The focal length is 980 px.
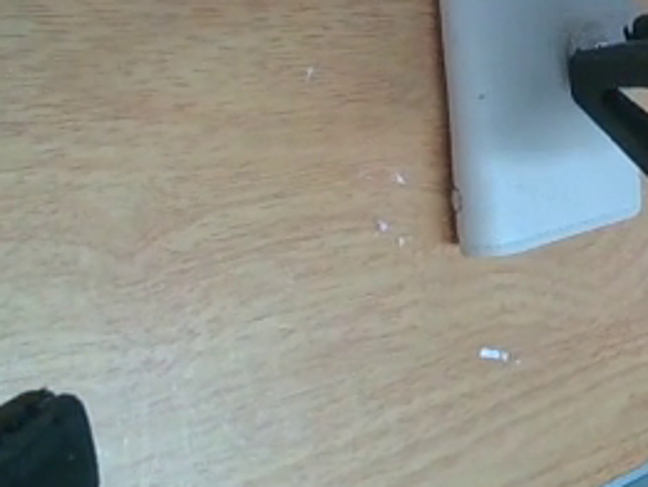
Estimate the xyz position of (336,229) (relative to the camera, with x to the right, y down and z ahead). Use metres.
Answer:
(0.004, -0.004, 0.252)

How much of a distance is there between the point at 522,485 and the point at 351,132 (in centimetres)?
12.9

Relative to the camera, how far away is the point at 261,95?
0.233 meters

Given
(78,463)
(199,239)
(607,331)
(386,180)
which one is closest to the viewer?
(78,463)

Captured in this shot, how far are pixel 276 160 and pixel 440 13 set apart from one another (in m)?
0.065

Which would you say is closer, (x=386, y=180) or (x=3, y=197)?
(x=3, y=197)

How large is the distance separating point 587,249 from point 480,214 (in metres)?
0.060

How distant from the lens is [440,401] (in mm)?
281

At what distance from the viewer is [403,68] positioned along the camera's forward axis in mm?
258

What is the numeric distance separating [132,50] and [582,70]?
119 millimetres

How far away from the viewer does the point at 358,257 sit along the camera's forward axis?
0.257 m

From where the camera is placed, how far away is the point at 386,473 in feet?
0.892

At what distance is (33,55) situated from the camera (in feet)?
0.659

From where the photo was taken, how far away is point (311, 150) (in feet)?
0.799

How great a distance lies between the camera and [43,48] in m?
0.202

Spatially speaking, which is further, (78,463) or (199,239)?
(199,239)

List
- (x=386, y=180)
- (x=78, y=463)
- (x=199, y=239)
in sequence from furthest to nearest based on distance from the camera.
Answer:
(x=386, y=180) → (x=199, y=239) → (x=78, y=463)

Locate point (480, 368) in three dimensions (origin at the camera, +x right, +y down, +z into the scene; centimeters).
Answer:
(4.6, 3.6, 28.9)

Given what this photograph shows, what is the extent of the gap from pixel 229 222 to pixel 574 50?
12.0cm

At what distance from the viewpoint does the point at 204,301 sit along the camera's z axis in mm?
232

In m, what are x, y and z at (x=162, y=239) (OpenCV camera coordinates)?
(-0.035, -0.001, 0.223)

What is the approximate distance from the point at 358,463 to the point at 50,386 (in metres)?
0.088
